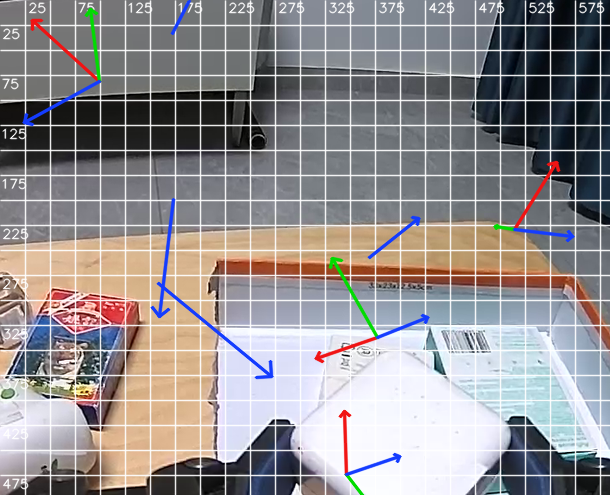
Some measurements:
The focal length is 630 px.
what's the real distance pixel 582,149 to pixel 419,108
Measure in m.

0.52

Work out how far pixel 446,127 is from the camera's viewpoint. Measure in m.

1.69

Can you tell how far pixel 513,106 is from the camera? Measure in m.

1.60

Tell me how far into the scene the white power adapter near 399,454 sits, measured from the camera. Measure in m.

0.13

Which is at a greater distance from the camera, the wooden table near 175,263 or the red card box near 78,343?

wooden table

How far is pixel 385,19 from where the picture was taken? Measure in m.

1.68

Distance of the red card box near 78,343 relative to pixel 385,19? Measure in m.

1.55

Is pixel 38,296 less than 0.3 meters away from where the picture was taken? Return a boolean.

false

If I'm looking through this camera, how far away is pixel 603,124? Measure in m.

1.29

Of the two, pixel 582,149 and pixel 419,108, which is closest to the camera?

pixel 582,149

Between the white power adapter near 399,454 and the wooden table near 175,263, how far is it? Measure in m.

0.33

